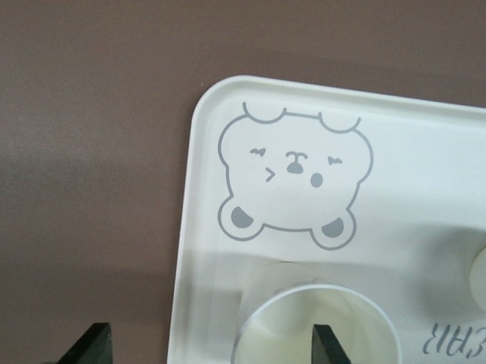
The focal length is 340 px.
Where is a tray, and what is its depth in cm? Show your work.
Position in the image: (380, 192)
Endpoints: (179, 243), (480, 250)
Apparent size = sqrt((480 - 179)**2 + (250 - 243)**2) = 301 px
True size ~ 20.6 cm
Distance from the camera = focal length * true size / apparent size = 340 * 20.6 / 301 = 23.3 cm
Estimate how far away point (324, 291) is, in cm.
22.7
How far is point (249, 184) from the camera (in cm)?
22.3
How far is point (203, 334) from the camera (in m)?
0.232
